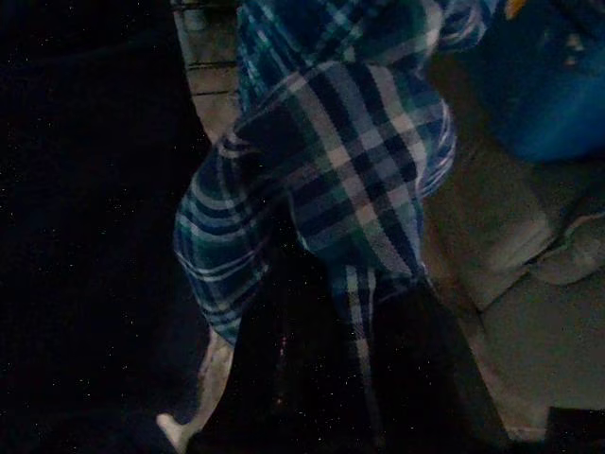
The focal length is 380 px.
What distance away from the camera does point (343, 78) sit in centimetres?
6.2

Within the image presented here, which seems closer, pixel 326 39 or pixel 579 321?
pixel 326 39

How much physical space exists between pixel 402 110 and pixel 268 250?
0.04 meters

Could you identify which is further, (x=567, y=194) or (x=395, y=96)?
(x=567, y=194)

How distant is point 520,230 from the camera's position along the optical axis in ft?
1.48

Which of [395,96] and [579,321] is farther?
[579,321]

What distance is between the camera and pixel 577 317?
1.413 feet

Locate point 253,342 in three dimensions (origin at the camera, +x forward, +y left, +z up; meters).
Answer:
(0.063, 0.008, -0.020)

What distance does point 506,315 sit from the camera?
0.55m

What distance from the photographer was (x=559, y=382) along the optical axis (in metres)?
0.48

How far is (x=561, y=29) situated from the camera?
1.154ft

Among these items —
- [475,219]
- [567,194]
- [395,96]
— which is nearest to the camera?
[395,96]

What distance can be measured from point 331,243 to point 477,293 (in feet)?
1.96

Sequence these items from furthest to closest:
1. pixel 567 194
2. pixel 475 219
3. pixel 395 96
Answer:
pixel 475 219, pixel 567 194, pixel 395 96

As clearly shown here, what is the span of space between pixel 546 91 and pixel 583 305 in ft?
0.77

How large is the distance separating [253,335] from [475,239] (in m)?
0.53

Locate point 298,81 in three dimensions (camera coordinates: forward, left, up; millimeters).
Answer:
(63, 1, 23)

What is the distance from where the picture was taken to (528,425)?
560 millimetres

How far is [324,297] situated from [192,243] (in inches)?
1.35

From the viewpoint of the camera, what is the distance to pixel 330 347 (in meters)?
0.06

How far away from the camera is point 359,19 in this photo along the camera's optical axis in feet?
0.22

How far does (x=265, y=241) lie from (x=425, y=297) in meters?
0.03

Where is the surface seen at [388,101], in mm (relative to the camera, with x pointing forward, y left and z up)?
(62, -14, 20)
